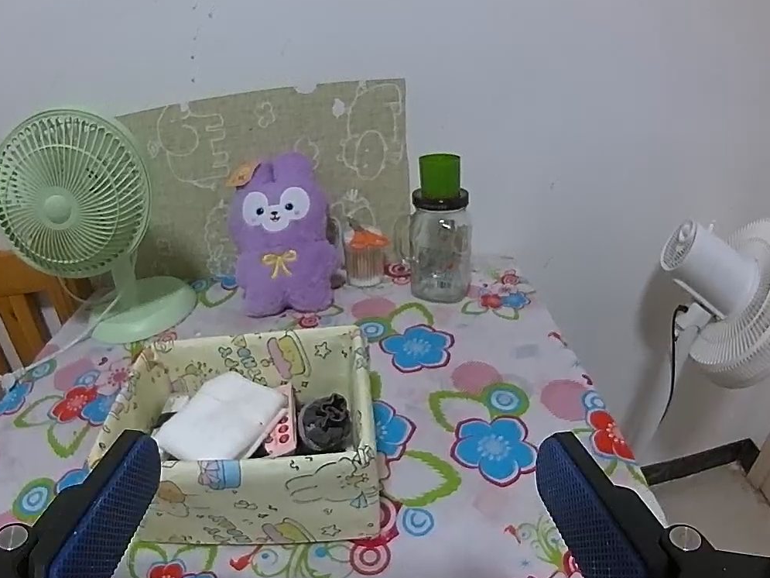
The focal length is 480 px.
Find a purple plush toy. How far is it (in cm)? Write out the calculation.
Pixel: (279, 214)
Edge pixels: (235, 242), (325, 228)
Apparent size = sqrt((325 - 235)**2 + (242 - 228)**2) = 91 px
Physical size ~ 12.3 cm
Distance = focal length * physical size / apparent size = 480 * 12.3 / 91 = 64.9 cm
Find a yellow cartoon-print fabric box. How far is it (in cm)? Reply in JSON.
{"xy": [266, 500], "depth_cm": 28.7}
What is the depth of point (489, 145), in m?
0.66
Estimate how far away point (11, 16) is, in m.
0.53
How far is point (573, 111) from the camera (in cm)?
62.6
